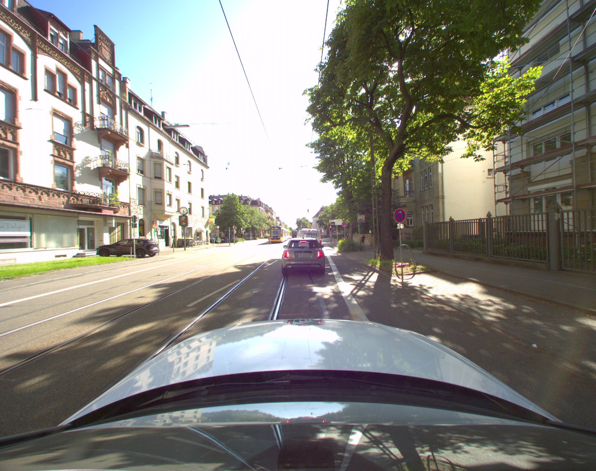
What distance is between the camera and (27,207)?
13.8m

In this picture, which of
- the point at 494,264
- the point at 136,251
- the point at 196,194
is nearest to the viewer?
the point at 494,264

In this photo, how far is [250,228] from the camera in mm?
75969

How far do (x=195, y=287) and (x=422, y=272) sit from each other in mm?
8130

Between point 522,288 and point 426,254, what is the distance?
907 centimetres

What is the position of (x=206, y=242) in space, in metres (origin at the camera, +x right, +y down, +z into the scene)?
(-18.40, 1.50, 42.87)

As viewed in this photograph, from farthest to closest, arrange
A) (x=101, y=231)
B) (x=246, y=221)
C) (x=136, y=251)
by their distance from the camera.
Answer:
(x=246, y=221) > (x=101, y=231) > (x=136, y=251)

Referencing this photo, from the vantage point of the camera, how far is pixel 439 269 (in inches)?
340

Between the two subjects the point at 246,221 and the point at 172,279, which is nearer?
the point at 172,279

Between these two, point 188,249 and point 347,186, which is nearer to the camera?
point 347,186

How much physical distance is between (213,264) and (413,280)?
10.2 meters

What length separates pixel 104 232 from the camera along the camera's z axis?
2024 cm

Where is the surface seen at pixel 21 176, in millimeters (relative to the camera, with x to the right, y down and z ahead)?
(-17906, -3642, 14218)

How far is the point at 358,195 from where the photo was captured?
18332 mm

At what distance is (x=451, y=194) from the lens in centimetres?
2240

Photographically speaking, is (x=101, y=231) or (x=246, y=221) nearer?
(x=101, y=231)

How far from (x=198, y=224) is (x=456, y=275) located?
4006cm

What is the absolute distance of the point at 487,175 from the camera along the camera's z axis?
22478 mm

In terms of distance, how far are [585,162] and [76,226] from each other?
32896mm

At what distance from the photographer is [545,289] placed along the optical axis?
538cm

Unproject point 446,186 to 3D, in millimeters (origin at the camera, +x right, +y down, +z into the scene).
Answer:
(14451, -4677, 22391)

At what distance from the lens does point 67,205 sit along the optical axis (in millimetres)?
17077

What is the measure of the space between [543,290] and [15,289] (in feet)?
53.0
